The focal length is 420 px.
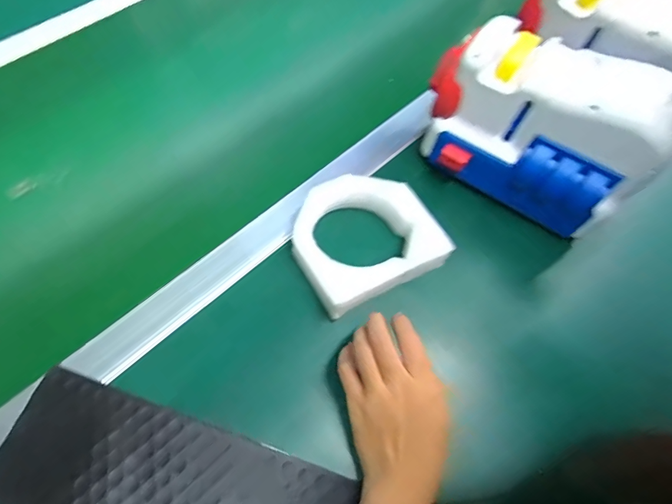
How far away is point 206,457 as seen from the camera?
1.044 ft

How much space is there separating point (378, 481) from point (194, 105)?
67.79 inches

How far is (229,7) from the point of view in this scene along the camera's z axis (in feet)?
5.497

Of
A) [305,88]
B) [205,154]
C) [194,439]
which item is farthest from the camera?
[305,88]

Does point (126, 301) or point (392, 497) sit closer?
point (392, 497)

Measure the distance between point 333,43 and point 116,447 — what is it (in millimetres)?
1989

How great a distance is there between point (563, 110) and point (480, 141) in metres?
0.076

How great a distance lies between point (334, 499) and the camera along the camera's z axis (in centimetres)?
31.7

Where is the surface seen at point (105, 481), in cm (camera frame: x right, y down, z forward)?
(-17.4, 17.2, 29.9)

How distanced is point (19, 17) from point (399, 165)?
849mm

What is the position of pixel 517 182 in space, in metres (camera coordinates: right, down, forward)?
(0.170, -0.067, 0.415)

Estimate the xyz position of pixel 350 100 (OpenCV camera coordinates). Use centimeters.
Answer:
(6.1, -74.4, 205.8)

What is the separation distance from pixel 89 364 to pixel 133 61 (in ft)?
4.824

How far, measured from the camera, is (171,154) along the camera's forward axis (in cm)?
157.5

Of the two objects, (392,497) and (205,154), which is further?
(205,154)

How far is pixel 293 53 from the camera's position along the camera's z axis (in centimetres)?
200.3

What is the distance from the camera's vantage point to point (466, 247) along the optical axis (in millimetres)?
484

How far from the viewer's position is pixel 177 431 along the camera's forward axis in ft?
1.058

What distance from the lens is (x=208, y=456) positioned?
31.8 centimetres

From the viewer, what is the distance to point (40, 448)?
306mm

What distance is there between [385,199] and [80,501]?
0.349 m

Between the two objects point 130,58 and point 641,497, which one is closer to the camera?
point 641,497

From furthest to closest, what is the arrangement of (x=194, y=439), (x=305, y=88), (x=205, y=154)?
(x=305, y=88), (x=205, y=154), (x=194, y=439)
